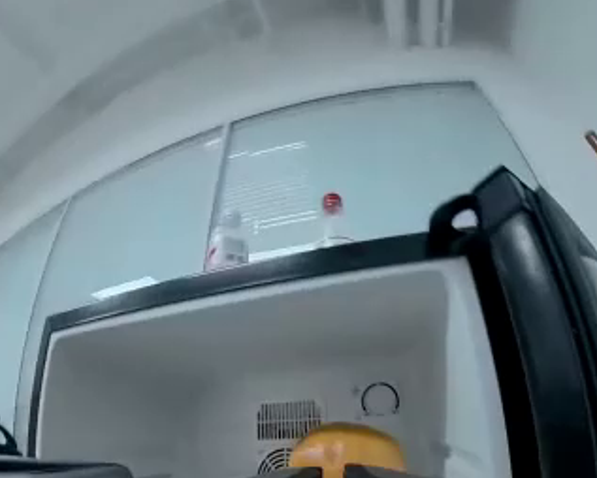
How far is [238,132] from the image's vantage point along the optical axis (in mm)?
1267

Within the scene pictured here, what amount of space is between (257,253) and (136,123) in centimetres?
145.7

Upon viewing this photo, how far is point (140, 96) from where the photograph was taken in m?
1.98

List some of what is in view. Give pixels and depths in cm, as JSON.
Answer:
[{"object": "food", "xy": [343, 448], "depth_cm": 15.4}]

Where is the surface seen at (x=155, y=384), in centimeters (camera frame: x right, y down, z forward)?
(-19.7, 18.0, 32.8)

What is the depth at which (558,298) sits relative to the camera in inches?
3.39

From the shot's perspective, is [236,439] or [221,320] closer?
[221,320]

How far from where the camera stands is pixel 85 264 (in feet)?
3.76

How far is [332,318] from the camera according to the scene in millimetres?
195

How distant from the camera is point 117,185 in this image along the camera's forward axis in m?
1.40

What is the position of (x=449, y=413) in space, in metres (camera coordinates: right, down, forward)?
(0.101, 0.112, 0.148)

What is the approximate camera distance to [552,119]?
85.0 cm

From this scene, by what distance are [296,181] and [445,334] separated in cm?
86.8

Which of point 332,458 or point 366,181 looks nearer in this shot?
point 332,458

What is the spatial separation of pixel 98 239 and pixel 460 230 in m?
1.44

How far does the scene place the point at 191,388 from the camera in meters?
0.37

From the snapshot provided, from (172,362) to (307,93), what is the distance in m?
1.26

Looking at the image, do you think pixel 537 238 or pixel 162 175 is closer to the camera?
pixel 537 238
